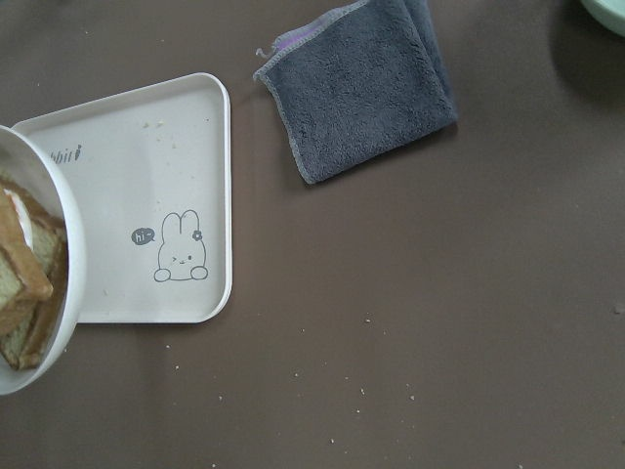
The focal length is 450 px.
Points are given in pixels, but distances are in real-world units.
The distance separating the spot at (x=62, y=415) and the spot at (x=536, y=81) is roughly 51.3 cm.
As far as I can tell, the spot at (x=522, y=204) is 30.0 cm from the camera.
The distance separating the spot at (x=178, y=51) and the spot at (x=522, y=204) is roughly 34.1 cm.
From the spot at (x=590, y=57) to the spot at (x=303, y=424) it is 32.6 cm.
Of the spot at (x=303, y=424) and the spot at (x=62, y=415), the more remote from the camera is the spot at (x=62, y=415).
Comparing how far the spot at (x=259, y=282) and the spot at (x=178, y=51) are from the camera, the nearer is the spot at (x=259, y=282).
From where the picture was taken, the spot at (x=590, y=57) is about 29.3 cm away.
